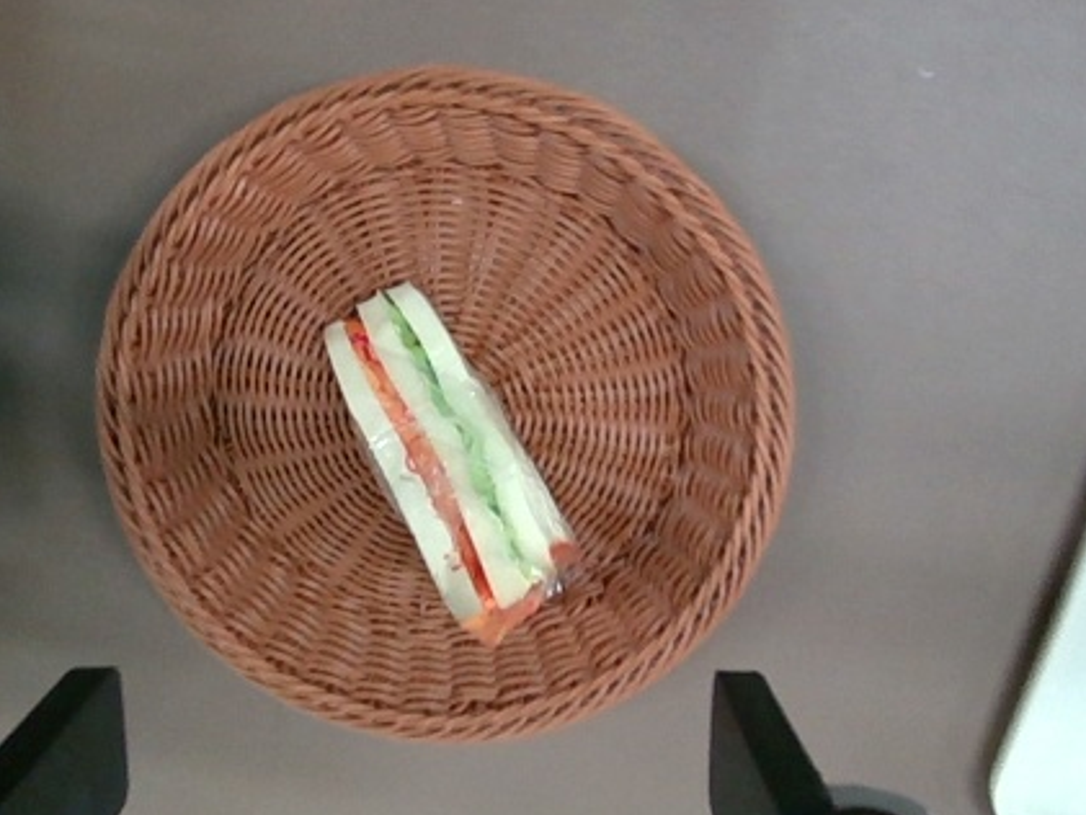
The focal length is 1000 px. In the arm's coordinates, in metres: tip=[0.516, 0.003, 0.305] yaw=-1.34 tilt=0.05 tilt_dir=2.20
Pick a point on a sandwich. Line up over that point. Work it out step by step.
Sandwich: pixel (473, 499)
Spot straight below the gripper: (496, 362)
Offset right in the picture ~ -0.006 m
Offset up in the picture ~ -0.037 m
Picture right, in the arm's axes = (cos(yaw), sin(yaw)) = (cos(-1.34), sin(-1.34)) = (0.229, -0.973)
Picture up, in the arm's axes = (-sin(yaw), cos(yaw)) = (0.973, 0.229)
Move = offset right * picture right + offset up * picture up = -0.006 * (0.229, -0.973) + (-0.037) * (0.973, 0.229) = (-0.037, -0.003) m
New position = tip + move = (0.516, 0.003) + (-0.037, -0.003) = (0.479, 0.000) m
Length of the move = sqrt((-0.037)**2 + (-0.003)**2) = 0.037 m
Lined up already (within 0.02 m)? 0.037 >= 0.02, so no
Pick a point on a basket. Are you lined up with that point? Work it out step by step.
Basket: pixel (592, 274)
Spot straight below the gripper: (496, 362)
Offset right in the picture ~ 0.042 m
Offset up in the picture ~ 0.038 m
Picture right, in the arm's axes = (cos(yaw), sin(yaw)) = (cos(-1.34), sin(-1.34)) = (0.229, -0.973)
Picture up, in the arm's axes = (-sin(yaw), cos(yaw)) = (0.973, 0.229)
Move = offset right * picture right + offset up * picture up = 0.042 * (0.229, -0.973) + 0.038 * (0.973, 0.229) = (0.047, -0.032) m
New position = tip + move = (0.516, 0.003) + (0.047, -0.032) = (0.563, -0.029) m
Length of the move = sqrt(0.047**2 + (-0.032)**2) = 0.057 m
Lined up (within 0.02 m)? 0.057 >= 0.02, so no
